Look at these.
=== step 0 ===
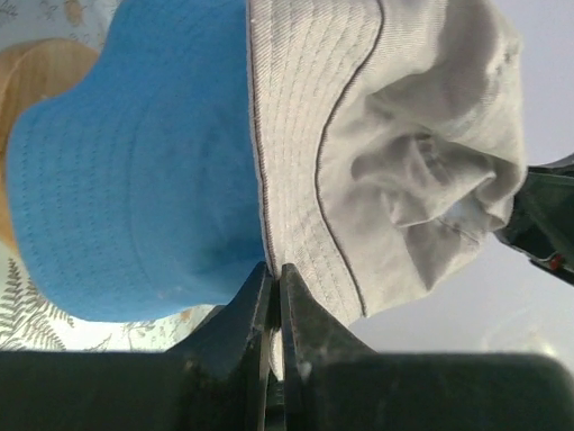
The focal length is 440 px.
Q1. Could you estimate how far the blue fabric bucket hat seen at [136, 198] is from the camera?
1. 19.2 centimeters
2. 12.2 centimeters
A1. 1. 19.2 centimeters

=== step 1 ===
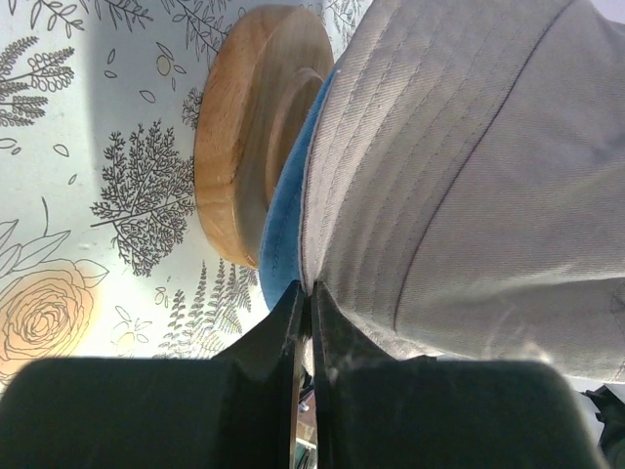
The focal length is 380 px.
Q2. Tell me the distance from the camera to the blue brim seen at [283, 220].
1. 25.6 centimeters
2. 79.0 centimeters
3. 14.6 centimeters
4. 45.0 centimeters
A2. 3. 14.6 centimeters

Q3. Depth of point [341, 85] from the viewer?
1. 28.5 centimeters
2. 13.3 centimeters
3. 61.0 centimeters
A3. 2. 13.3 centimeters

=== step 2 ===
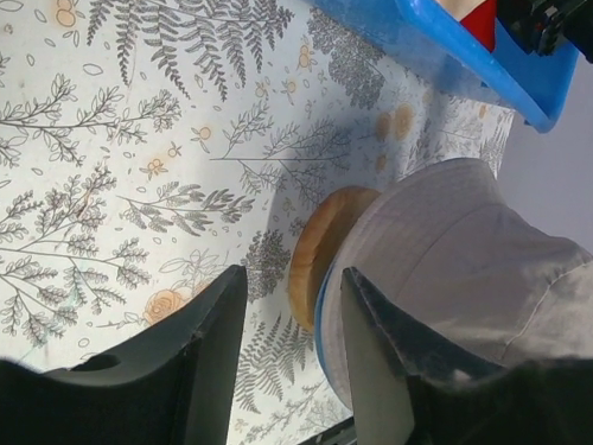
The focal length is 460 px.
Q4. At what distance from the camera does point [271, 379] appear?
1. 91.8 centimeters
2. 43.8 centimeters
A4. 2. 43.8 centimeters

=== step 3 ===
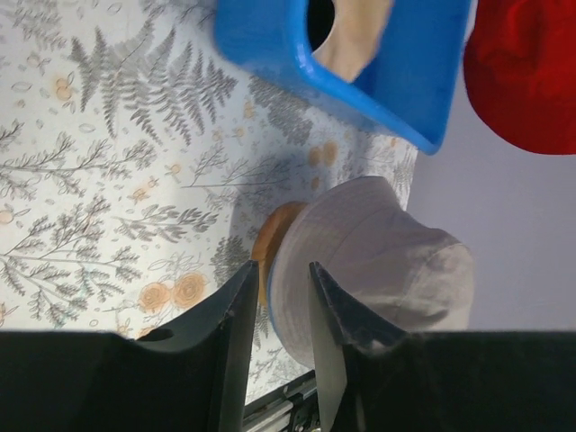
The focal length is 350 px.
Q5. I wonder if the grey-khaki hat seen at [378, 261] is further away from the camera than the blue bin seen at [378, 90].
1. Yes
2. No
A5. 2. No

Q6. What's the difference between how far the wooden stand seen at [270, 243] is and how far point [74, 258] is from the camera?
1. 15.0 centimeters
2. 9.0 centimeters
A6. 1. 15.0 centimeters

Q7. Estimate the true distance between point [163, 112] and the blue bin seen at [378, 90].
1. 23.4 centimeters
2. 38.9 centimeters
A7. 2. 38.9 centimeters

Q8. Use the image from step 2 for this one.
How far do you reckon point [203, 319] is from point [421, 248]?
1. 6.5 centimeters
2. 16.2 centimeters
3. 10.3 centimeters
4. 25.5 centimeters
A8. 4. 25.5 centimeters

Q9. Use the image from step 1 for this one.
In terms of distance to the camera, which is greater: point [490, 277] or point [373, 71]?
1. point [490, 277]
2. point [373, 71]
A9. 1. point [490, 277]

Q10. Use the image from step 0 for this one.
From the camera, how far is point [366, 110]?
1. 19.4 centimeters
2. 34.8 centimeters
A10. 1. 19.4 centimeters

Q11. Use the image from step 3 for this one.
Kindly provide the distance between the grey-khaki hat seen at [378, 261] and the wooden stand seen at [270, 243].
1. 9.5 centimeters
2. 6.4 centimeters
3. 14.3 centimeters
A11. 3. 14.3 centimeters

